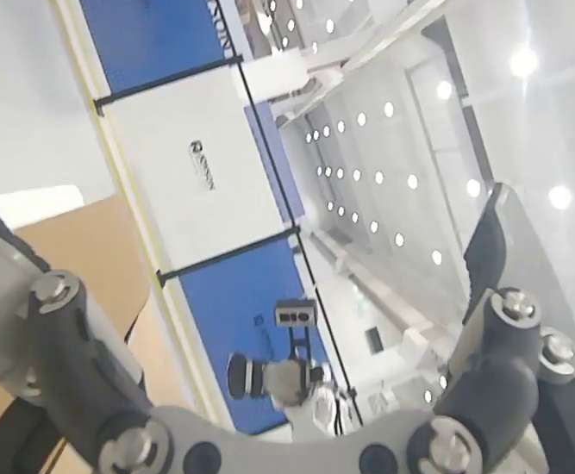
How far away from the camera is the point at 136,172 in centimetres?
310.1

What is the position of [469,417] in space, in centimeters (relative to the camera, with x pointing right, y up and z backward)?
(2.9, -2.9, -6.9)

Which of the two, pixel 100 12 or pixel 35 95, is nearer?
pixel 35 95

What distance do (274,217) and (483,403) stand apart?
10.406 ft

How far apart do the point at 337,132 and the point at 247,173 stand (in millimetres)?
4838

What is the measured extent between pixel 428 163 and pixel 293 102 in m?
2.56

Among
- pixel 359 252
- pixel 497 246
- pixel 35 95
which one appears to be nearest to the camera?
pixel 497 246

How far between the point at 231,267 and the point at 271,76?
305.8 cm

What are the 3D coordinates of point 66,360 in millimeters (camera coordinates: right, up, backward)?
(-38, -21, -75)

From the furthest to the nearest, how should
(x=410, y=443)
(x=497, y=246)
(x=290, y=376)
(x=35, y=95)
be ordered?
(x=35, y=95), (x=290, y=376), (x=497, y=246), (x=410, y=443)

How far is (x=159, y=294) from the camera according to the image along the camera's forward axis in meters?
3.29

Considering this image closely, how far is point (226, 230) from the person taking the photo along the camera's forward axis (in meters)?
3.23

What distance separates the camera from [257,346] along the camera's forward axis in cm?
346.0

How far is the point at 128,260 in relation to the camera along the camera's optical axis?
407 mm

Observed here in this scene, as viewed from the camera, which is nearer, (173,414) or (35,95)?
(173,414)

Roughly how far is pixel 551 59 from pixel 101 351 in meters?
5.23

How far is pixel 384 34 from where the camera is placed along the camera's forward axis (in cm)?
532.0

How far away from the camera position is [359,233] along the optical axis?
799.4cm

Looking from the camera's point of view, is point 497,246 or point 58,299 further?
point 497,246

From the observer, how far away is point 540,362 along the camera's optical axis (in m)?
0.08

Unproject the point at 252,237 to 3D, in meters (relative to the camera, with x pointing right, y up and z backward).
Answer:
(-0.274, 0.000, -3.251)

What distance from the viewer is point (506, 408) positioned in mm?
70

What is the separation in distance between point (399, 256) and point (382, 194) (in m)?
1.22
